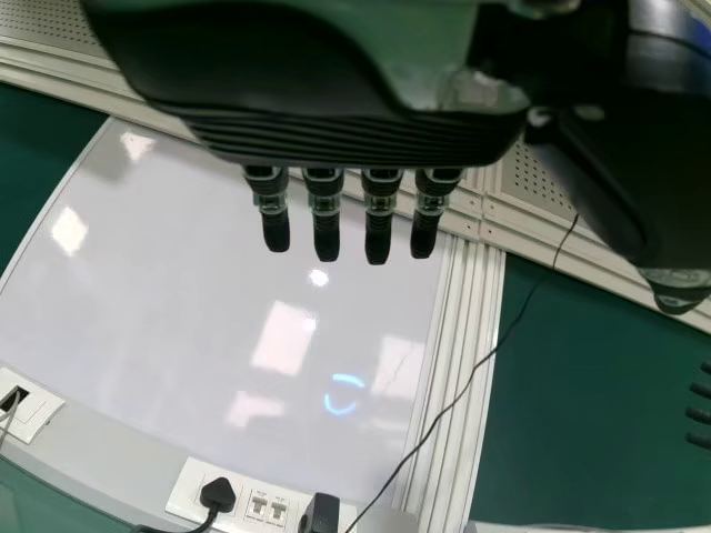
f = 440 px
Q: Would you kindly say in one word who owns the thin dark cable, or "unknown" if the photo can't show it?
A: Unknown
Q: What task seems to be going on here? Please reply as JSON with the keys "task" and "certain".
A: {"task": "unclear; a robotic hand is held over a glossy surface without grasping anything", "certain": false}
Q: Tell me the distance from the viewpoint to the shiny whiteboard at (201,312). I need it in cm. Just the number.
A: 51.7
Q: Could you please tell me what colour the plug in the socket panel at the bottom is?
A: Black
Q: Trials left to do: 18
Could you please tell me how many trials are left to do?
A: 18 trials
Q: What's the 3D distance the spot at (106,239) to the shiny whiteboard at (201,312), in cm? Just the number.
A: 17.6
